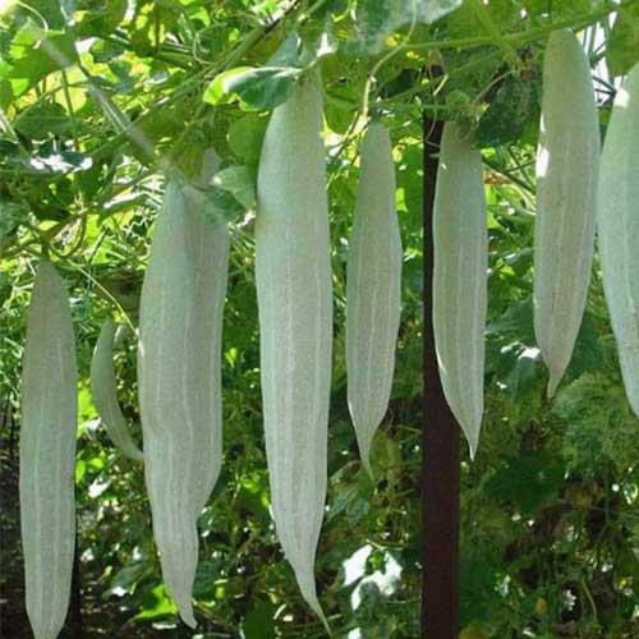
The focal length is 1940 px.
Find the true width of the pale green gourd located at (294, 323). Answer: Somewhere near 0.2 ft.
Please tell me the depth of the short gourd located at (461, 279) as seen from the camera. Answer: 6.0 ft.
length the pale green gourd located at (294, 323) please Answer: Approximately 1.4 ft.
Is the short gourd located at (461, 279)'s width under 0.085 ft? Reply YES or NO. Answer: NO.
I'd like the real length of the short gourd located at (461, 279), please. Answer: Roughly 1.0 ft.
